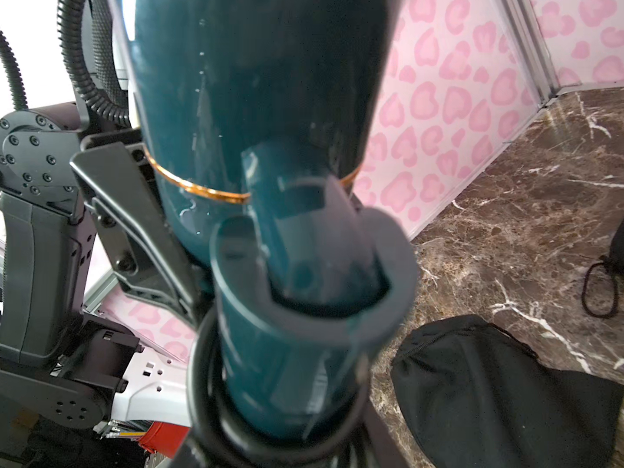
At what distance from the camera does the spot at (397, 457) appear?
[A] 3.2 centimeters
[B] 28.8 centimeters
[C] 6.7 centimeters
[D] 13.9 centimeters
[C]
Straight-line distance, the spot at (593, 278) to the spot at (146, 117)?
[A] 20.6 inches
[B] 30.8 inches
[A]
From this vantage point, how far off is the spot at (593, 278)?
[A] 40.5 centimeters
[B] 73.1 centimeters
[A]
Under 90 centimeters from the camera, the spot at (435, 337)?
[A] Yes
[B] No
[A]
